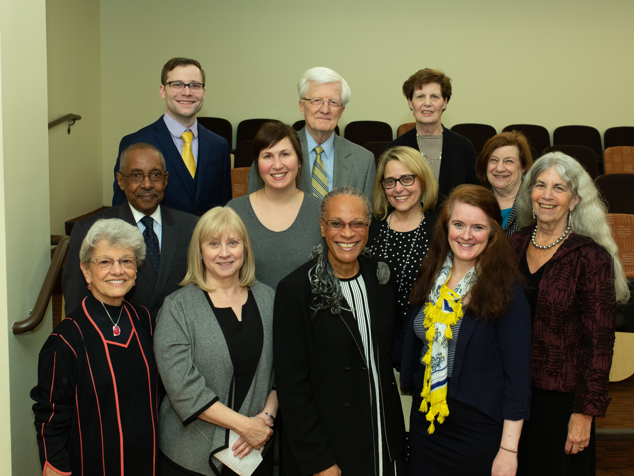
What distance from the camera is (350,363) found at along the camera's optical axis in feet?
5.29

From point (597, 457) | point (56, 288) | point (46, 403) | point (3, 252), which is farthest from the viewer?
point (56, 288)

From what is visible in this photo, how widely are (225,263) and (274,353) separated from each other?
1.10 feet

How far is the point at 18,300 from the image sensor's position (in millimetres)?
2148

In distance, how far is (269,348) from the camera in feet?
5.64

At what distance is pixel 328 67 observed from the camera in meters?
6.07

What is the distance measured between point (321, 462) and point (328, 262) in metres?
0.60

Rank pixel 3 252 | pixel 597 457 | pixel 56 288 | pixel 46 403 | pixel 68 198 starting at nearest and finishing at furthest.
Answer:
pixel 46 403
pixel 3 252
pixel 597 457
pixel 56 288
pixel 68 198

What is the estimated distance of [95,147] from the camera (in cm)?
579

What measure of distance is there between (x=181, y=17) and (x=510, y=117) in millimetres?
3994

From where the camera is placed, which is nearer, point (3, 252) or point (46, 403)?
point (46, 403)

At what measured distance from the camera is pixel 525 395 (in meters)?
1.61

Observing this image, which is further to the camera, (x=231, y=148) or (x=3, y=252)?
(x=231, y=148)

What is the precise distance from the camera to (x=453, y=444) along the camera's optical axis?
1.67 meters

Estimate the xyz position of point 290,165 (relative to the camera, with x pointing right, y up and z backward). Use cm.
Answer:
(-10, 28, -202)

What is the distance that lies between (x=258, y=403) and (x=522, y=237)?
44.5 inches

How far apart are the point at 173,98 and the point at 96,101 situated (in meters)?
3.74

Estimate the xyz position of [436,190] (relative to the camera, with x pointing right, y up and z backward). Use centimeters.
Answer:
(49, 19, -212)

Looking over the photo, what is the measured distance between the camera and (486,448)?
1.64 metres

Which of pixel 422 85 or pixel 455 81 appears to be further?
pixel 455 81

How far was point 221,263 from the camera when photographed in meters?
1.71

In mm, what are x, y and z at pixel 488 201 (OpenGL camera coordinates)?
(567, 119, -1717)

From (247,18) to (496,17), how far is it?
9.54ft
